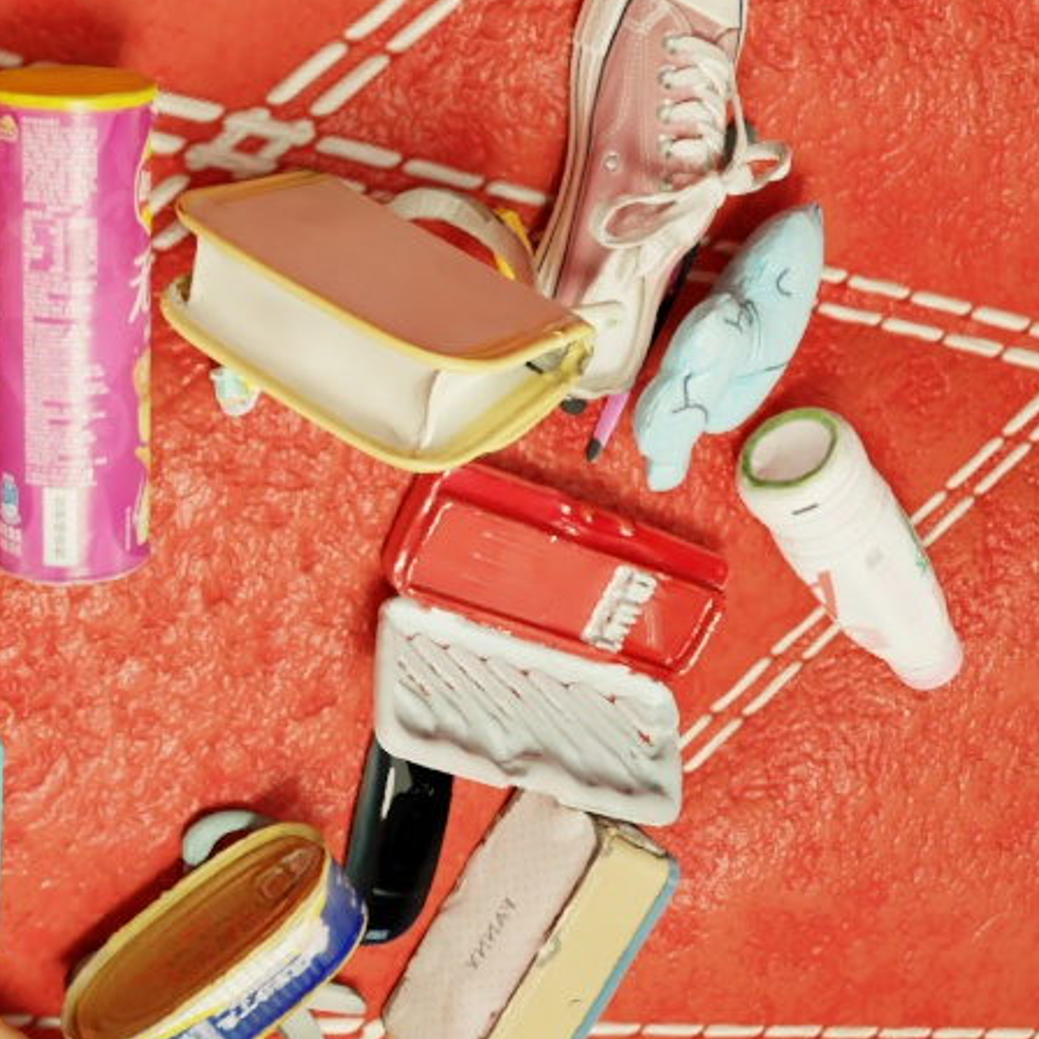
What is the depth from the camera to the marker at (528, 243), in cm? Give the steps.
Edge pixels: (507, 207), (579, 416)
Real span across the line of sight: about 10.7 cm
Span in the image = sqrt((579 - 507)^2 + (416 - 207)^2) = 221 px
Focal length: about 2130 px
Depth = focal length * real span / span in the image = 2130 * 10.7 / 221 = 103.1 cm
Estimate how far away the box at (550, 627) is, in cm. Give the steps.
Edge pixels: (386, 537), (716, 625)
Real span across the line of sight: about 17.1 cm
Span in the image = sqrt((716 - 386)^2 + (625 - 537)^2) = 342 px
Depth = focal length * real span / span in the image = 2130 * 17.1 / 342 = 106.5 cm
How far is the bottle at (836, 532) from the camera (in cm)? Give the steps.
Edge pixels: (766, 419), (943, 686)
Real span across the line of sight: about 17.3 cm
Span in the image = sqrt((943 - 766)^2 + (686 - 419)^2) = 320 px
Depth = focal length * real span / span in the image = 2130 * 17.3 / 320 = 115.2 cm
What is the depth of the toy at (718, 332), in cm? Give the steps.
Edge pixels: (822, 219), (645, 468)
Real span across the line of sight: about 15.1 cm
Span in the image = sqrt((822 - 645)^2 + (468 - 219)^2) = 305 px
Depth = focal length * real span / span in the image = 2130 * 15.1 / 305 = 105.5 cm
